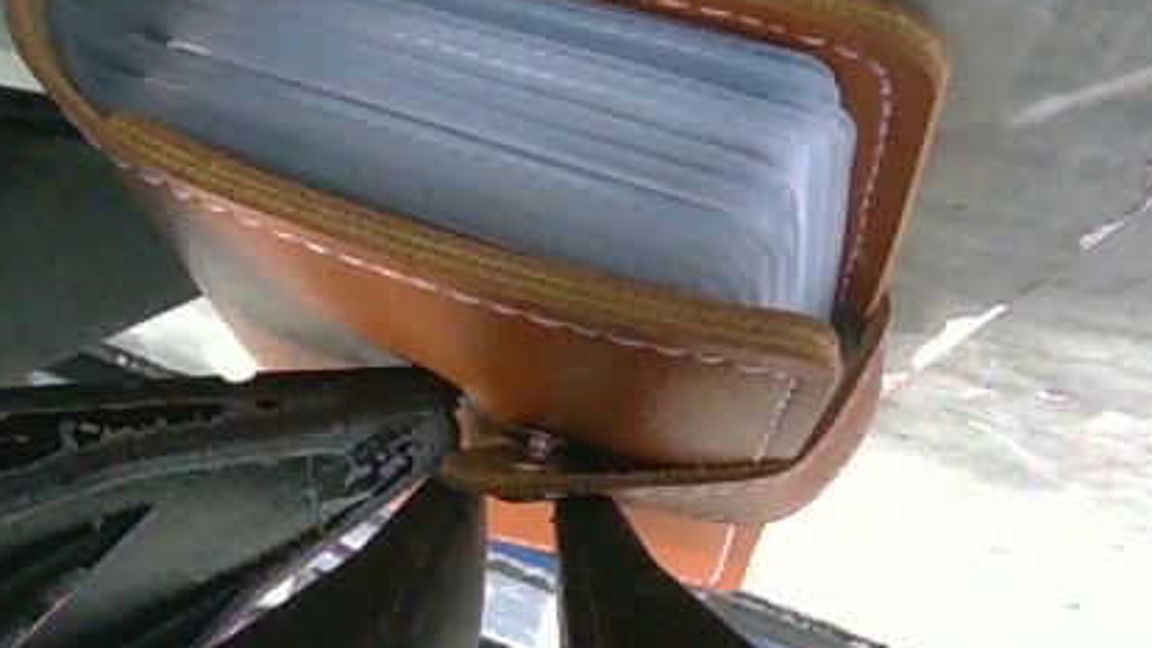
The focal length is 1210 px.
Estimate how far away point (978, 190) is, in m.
0.10
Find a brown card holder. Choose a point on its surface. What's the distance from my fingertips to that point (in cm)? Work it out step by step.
Where the fingertips would meet: at (520, 469), depth ~ 14.9 cm
Brown card holder: at (697, 399), depth ~ 10.1 cm
Forward = object depth - fingertip depth = 10.1 - 14.9 = -4.8 cm
Right of the fingertips ~ 1.7 cm
Down from the fingertips ~ -1.2 cm
Total distance = sqrt(forward**2 + right**2 + down**2) = sqrt((-4.8)**2 + 1.7**2 + (-1.2)**2) = 5.2 cm
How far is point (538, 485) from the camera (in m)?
0.13
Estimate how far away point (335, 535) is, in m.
0.13
